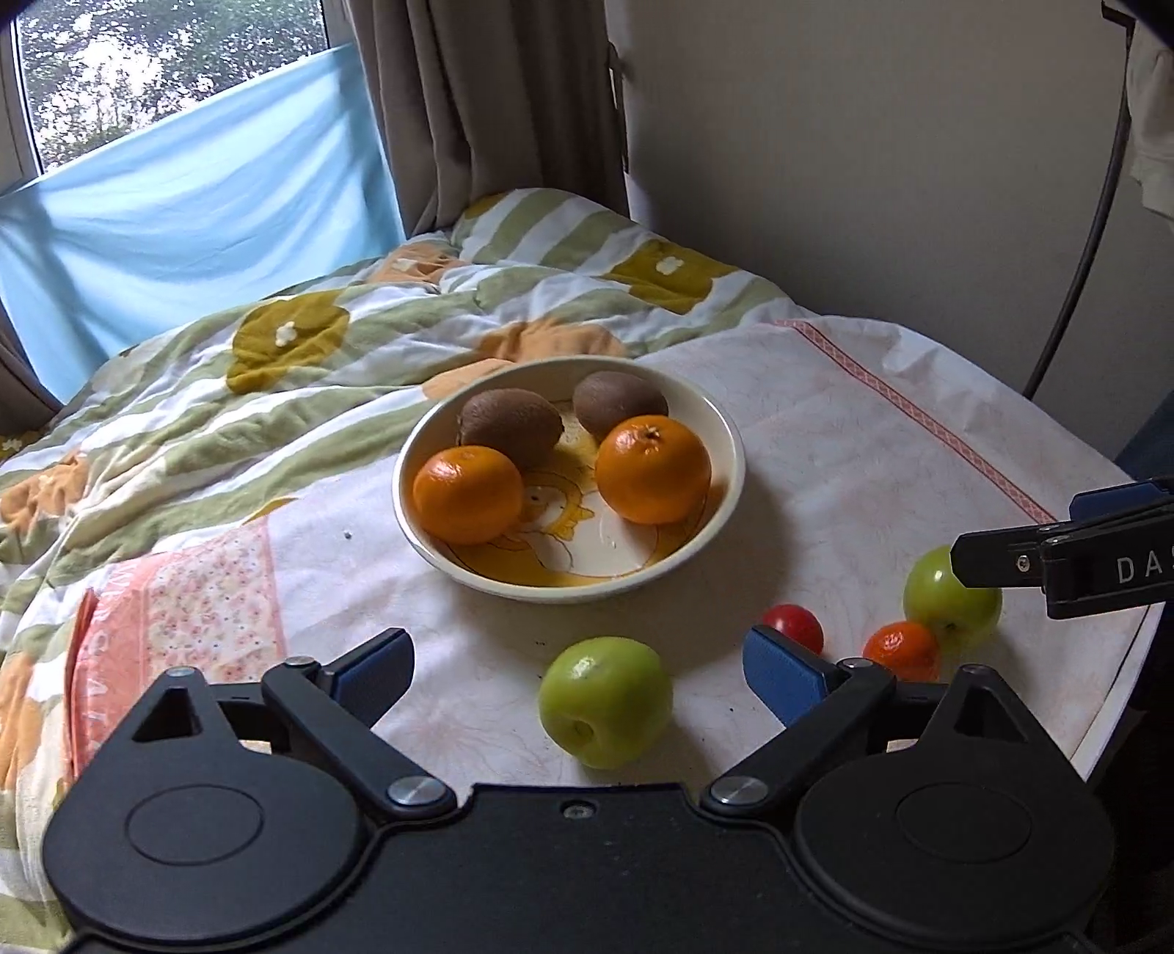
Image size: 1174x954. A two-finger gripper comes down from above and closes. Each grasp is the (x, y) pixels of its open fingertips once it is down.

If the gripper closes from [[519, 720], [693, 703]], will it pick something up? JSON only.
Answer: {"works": true}

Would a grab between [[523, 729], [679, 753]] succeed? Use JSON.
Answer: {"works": true}

